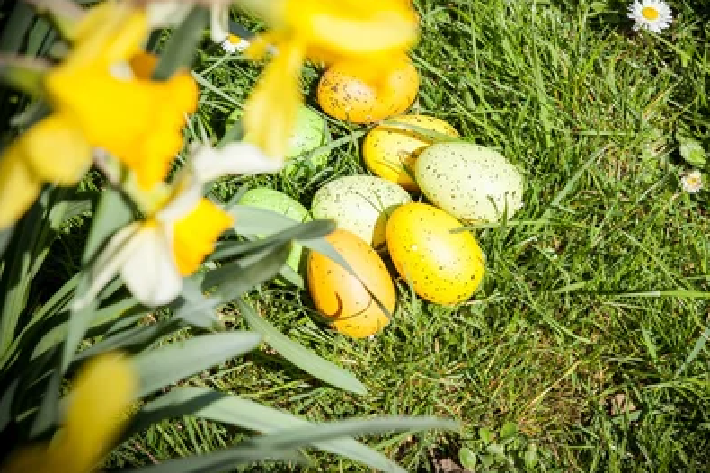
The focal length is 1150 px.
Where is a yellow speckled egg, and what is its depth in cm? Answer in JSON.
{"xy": [351, 288], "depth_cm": 65.9}
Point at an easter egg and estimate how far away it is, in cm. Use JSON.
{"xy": [470, 182], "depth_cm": 70.4}
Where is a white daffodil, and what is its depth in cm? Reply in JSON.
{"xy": [175, 227], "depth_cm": 37.2}
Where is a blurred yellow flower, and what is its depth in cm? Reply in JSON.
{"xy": [96, 110], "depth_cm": 31.3}
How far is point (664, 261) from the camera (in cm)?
76.9
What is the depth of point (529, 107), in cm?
82.5
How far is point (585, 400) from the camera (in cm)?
71.8
